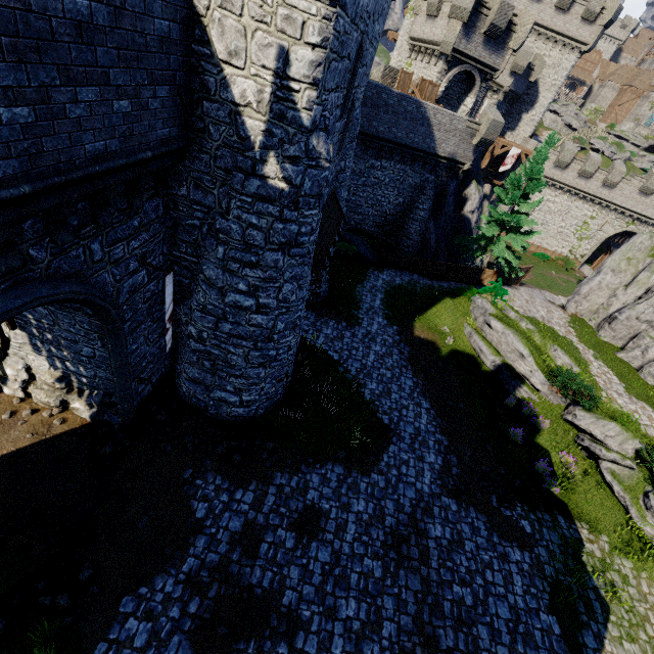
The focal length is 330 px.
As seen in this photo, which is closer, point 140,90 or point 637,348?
point 140,90

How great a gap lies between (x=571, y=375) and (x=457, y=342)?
5949 millimetres

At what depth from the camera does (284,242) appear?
867 cm

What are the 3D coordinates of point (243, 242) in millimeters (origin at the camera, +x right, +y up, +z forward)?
(-2211, 2238, 8680)

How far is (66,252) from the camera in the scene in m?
6.09

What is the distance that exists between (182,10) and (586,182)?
152 ft

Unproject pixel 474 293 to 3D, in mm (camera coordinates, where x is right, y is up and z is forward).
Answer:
(9793, 2203, 21688)

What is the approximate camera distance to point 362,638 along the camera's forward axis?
8531mm

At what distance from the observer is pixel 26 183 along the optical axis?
439 centimetres

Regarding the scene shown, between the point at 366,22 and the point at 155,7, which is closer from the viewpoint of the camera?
the point at 155,7

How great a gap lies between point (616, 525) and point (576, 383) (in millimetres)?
5704

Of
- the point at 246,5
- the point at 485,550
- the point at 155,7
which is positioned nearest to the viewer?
the point at 155,7

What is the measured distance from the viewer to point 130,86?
18.1 ft

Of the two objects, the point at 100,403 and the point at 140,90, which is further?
the point at 100,403

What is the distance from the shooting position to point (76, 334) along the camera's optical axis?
8.85 metres

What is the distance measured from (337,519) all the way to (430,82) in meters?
28.3

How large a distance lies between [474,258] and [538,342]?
1391 centimetres

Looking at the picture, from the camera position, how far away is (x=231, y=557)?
9.02 meters

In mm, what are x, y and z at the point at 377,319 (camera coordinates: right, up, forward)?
(3067, 465, 19828)

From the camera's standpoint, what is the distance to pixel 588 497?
13711 mm

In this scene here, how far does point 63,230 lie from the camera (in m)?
5.67

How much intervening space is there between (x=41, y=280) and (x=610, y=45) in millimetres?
114481

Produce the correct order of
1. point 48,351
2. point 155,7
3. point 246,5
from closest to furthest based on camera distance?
point 155,7, point 246,5, point 48,351
